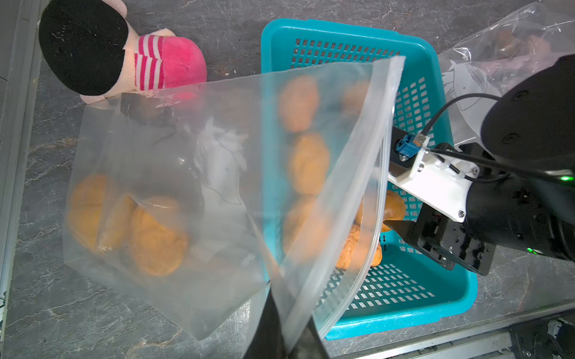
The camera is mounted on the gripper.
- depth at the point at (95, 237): 26.5 centimeters
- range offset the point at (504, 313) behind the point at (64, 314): 10.9 centimeters
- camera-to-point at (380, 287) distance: 27.5 centimeters
